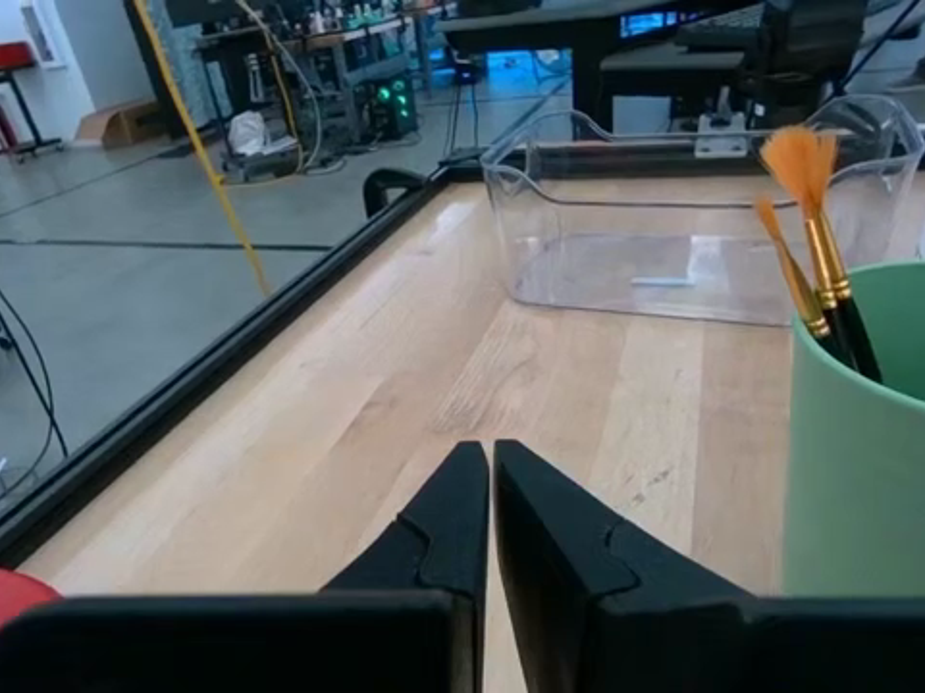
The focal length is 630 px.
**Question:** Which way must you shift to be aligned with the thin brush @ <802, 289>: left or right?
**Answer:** right

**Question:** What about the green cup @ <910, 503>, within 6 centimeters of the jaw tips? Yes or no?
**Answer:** no

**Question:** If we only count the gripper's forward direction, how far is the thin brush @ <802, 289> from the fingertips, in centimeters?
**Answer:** 7.8 centimeters

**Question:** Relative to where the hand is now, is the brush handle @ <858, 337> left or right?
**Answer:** right

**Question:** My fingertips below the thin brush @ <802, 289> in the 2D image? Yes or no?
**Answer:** yes

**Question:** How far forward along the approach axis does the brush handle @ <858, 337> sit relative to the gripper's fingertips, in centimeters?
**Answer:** 7.2 centimeters

